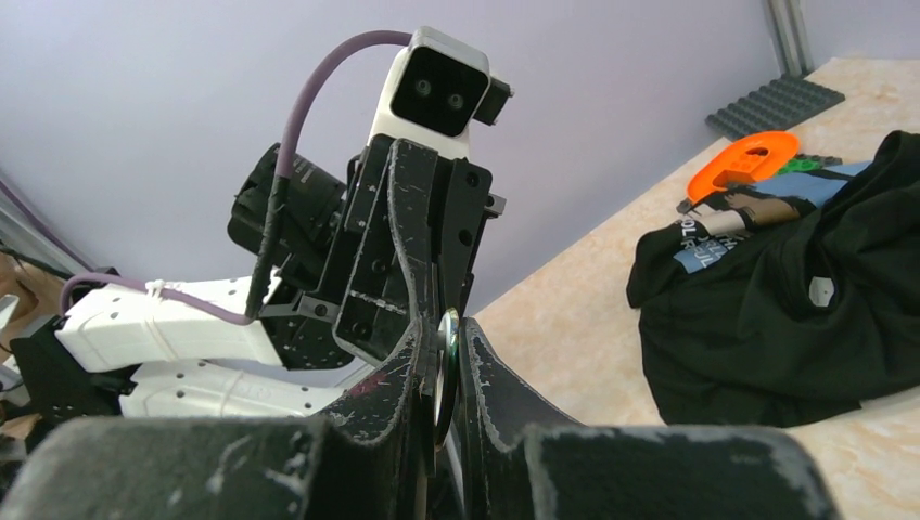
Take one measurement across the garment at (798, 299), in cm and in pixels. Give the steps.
Real span ≈ 17.6 cm
Opposite edges: (770, 224), (842, 412)
Span in pixels = √((842 - 770)² + (412 - 224)²) = 201 px
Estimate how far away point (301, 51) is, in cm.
58.3
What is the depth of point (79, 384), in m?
0.380
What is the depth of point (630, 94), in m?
0.705
